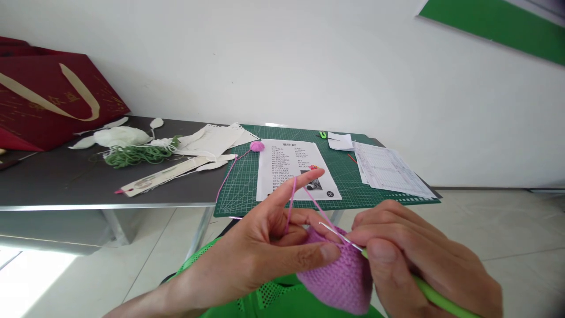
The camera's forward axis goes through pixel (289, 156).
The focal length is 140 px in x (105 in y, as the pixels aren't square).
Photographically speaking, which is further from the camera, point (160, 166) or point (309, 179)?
point (160, 166)

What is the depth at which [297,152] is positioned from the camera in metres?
0.472

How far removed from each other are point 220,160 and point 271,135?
0.234 metres

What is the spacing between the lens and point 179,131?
0.450 m

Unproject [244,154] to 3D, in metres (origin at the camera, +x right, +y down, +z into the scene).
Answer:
(-0.135, -0.008, 0.416)

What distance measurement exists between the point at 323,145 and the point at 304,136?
0.321 feet

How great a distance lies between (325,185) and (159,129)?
1.835 ft

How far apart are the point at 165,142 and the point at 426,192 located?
758 millimetres

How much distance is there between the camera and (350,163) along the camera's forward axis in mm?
480

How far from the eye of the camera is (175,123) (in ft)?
1.575

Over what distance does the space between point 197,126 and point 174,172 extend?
251 mm

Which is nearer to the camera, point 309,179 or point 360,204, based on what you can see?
point 309,179

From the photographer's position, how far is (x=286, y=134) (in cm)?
56.7

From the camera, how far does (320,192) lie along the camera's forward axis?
35.4 cm

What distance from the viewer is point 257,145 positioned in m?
0.412

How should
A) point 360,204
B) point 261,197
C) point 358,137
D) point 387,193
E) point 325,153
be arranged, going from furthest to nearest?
1. point 358,137
2. point 325,153
3. point 387,193
4. point 360,204
5. point 261,197

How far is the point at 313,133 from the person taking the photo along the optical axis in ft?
1.990

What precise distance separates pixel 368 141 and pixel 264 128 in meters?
0.466

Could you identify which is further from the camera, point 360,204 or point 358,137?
point 358,137

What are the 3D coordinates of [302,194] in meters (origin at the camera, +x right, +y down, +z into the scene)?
(0.033, 0.124, 0.349)

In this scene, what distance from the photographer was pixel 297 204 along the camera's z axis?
31.9 cm

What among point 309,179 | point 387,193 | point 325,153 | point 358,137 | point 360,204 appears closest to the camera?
point 309,179

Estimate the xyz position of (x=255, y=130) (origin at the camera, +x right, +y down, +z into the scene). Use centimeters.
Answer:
(-13.2, -13.6, 54.3)
